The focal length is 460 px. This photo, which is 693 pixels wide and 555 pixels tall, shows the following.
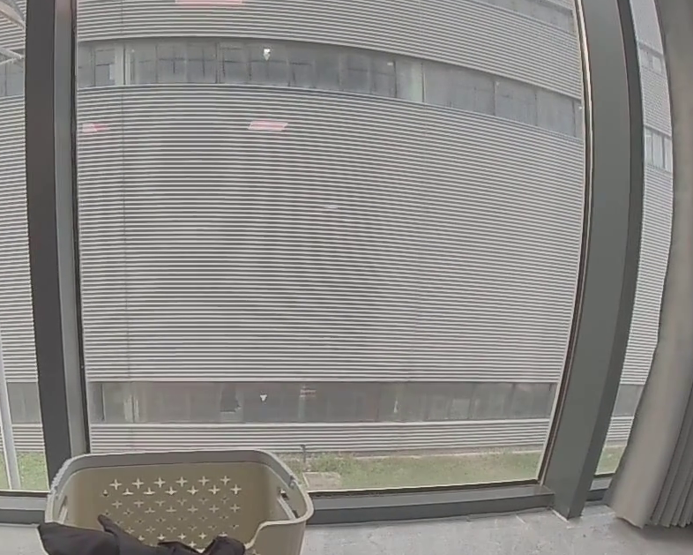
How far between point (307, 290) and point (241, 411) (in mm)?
354

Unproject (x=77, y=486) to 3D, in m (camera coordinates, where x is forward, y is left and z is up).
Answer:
(0.612, 0.434, -0.340)

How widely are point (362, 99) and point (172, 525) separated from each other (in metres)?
1.078

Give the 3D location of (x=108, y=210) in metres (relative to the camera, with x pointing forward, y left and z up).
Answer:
(1.004, 0.541, 0.182)

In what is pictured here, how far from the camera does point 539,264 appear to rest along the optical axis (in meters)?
1.416

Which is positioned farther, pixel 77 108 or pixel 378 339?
pixel 378 339

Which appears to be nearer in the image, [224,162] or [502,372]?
[224,162]

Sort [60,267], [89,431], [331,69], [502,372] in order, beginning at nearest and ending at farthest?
[60,267], [89,431], [331,69], [502,372]

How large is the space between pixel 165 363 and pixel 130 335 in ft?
0.365

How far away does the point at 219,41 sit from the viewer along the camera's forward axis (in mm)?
1072

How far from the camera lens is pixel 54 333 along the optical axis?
32.49 inches

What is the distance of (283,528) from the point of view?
21.53 inches

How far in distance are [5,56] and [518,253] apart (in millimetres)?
1433

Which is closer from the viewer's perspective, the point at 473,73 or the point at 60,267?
the point at 60,267

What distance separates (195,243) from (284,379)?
41.2 cm

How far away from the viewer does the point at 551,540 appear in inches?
47.73

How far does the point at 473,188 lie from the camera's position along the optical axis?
1322mm

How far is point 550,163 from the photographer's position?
1.409 metres

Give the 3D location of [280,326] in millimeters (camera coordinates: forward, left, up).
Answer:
(1160, 161, -121)

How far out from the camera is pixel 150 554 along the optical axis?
1.492 ft

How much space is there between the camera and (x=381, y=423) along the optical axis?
1.275m

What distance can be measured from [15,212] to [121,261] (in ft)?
0.943

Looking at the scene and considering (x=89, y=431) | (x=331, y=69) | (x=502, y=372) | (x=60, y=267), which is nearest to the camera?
(x=60, y=267)
